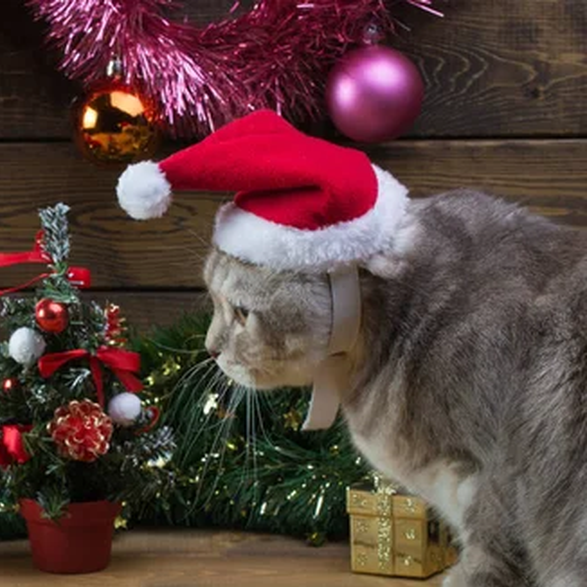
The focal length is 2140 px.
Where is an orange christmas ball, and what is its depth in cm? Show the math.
Position in the image: (116, 125)
Endpoints: (81, 99), (153, 152)
Apparent size = sqrt((153 - 81)^2 + (152 - 99)^2) = 89 px
Real size: about 6.4 cm
Distance = focal length * real size / apparent size = 2140 * 6.4 / 89 = 153.9 cm
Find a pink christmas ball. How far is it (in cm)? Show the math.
Position in the image: (375, 94)
Endpoints: (343, 132), (406, 58)
Apparent size = sqrt((406 - 343)^2 + (132 - 58)^2) = 97 px
Real size: about 6.9 cm
Distance = focal length * real size / apparent size = 2140 * 6.9 / 97 = 152.2 cm
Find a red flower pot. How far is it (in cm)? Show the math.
Position in the image: (71, 537)
Endpoints: (29, 539), (112, 533)
Apparent size = sqrt((112 - 29)^2 + (539 - 533)^2) = 83 px
Real size: about 5.7 cm
Distance = focal length * real size / apparent size = 2140 * 5.7 / 83 = 147.0 cm
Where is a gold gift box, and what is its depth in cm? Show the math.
Position in the image: (397, 533)
Endpoints: (348, 503), (451, 566)
Apparent size = sqrt((451 - 348)^2 + (566 - 503)^2) = 121 px
Real size: about 8.1 cm
Distance = focal length * real size / apparent size = 2140 * 8.1 / 121 = 143.3 cm
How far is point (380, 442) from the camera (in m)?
1.284
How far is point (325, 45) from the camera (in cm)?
153.9
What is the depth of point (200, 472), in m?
1.556
